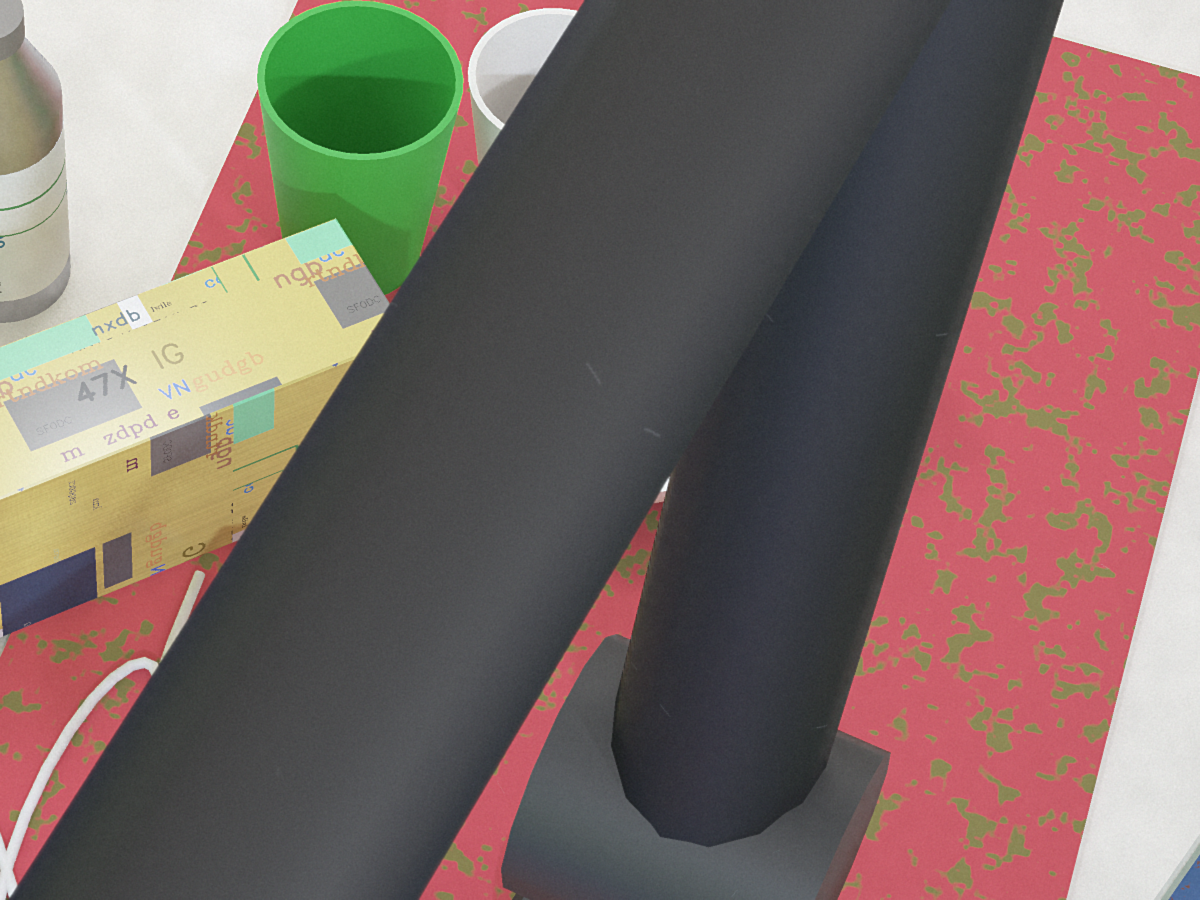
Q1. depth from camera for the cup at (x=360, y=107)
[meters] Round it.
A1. 1.6 metres

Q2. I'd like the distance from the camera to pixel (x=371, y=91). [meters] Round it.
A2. 1.6 metres

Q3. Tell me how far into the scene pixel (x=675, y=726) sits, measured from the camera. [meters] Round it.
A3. 1.2 metres

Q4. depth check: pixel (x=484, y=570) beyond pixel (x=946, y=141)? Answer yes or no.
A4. No

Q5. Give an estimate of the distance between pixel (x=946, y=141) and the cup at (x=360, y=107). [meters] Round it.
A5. 0.6 metres

